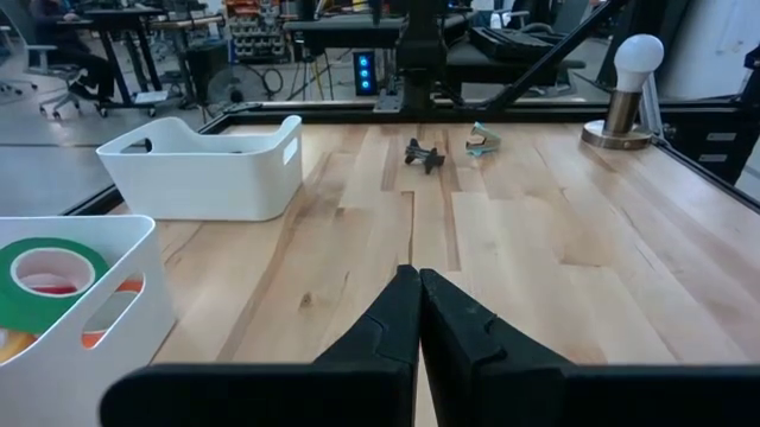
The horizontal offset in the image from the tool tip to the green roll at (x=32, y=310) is 23.7 centimeters to the left.
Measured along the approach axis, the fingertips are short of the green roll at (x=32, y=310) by 11.3 centimeters.
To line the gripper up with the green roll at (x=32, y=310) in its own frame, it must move 8.5 centimeters down.
